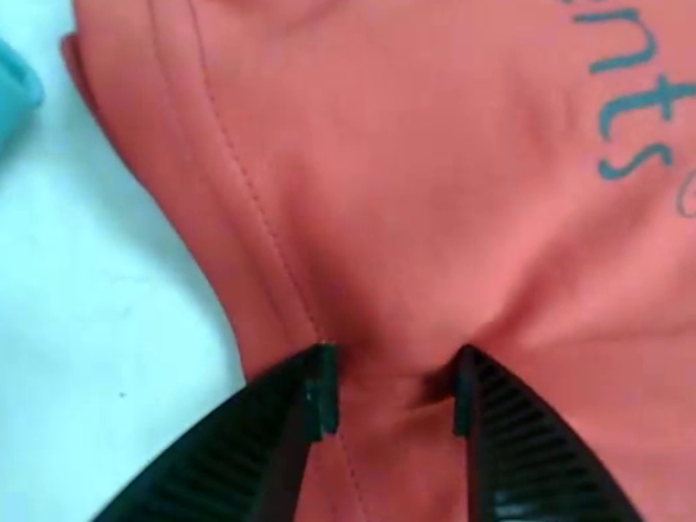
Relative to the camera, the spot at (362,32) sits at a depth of 13.0 cm.
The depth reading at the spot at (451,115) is 13.5 cm.
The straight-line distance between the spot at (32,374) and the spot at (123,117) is 6.2 cm.
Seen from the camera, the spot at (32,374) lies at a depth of 13.8 cm.
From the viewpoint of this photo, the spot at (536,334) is 14.1 cm away.
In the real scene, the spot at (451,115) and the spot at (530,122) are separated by 1.9 cm, point to point.
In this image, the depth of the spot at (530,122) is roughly 13.7 cm.
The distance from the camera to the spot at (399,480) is 14.3 cm.
